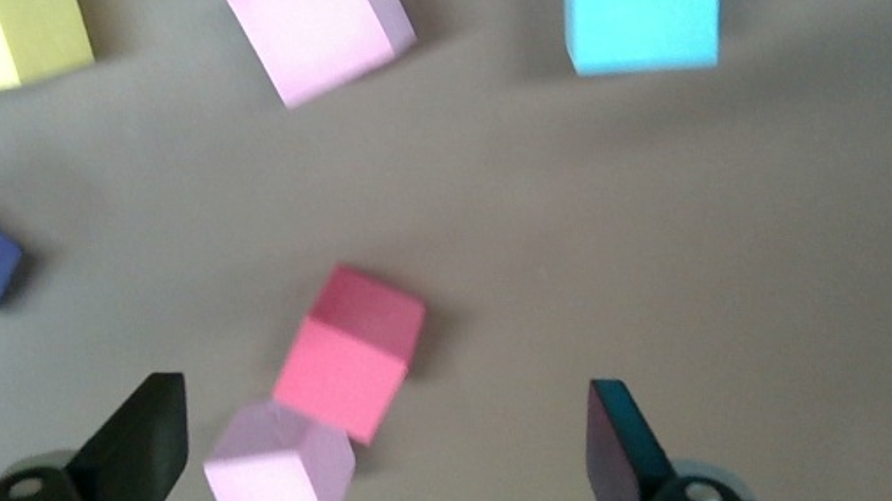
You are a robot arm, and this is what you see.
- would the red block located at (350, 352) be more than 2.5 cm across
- Yes
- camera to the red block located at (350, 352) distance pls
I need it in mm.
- Roughly 360 mm
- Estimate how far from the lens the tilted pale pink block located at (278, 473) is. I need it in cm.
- Roughly 39.5 cm
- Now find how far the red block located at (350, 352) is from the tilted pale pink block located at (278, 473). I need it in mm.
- Roughly 99 mm
